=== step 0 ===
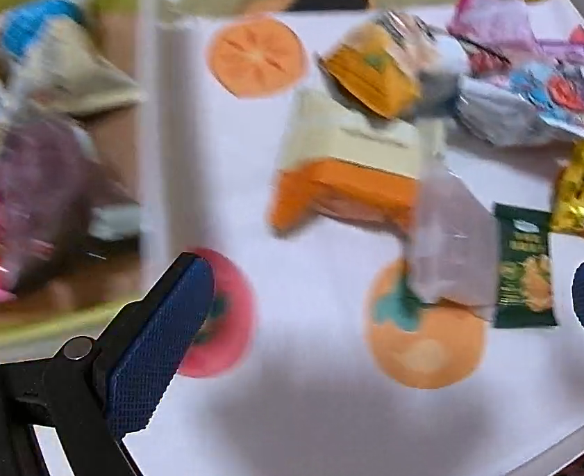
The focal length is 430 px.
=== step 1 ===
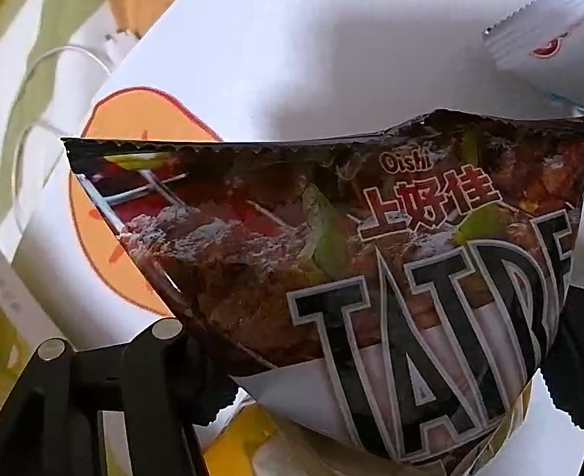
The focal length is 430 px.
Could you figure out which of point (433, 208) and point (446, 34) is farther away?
Point (446, 34)
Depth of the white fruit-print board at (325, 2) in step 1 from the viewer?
0.125 metres
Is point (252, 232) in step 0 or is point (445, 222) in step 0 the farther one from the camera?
Point (252, 232) in step 0
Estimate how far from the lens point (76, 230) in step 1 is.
0.171 metres
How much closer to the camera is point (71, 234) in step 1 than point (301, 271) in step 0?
0.120 metres
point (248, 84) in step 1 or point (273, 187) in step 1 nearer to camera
Point (273, 187) in step 1
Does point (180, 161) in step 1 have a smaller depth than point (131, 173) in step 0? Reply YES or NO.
YES
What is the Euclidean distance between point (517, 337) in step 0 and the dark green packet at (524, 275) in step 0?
0.050 metres
